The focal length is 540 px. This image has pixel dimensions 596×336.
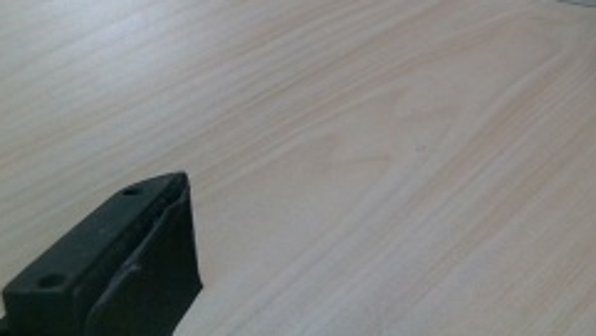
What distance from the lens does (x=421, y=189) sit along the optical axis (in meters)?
0.199

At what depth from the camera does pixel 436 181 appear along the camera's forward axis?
0.659 ft

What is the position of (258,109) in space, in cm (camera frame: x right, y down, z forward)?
(-1.5, -2.4, 22.1)

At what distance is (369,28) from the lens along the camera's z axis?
0.251 meters

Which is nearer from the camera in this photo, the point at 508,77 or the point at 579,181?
the point at 579,181

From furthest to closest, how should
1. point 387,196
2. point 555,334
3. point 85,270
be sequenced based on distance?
point 387,196 → point 555,334 → point 85,270

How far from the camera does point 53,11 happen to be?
0.832ft

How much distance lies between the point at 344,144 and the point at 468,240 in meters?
0.060

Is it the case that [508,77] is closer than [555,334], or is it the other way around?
[555,334]

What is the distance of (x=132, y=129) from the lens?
0.215 metres

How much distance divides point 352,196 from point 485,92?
8.2 cm

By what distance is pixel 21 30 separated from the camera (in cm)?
24.6

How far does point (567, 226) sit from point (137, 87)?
6.99 inches

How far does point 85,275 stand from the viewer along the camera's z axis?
0.069 metres

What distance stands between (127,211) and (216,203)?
0.364 feet

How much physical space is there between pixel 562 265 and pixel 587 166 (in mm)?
49

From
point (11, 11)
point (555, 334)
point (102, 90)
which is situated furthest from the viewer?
point (11, 11)

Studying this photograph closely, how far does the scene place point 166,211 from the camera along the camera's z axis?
0.089m

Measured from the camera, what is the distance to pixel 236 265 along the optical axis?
0.181m

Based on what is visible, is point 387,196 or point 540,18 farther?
point 540,18

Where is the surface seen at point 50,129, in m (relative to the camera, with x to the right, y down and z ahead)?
(-0.093, -0.015, 0.214)

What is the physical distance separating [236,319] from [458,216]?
0.282 ft

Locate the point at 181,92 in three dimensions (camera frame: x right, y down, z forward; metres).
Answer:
(-0.047, -0.031, 0.226)
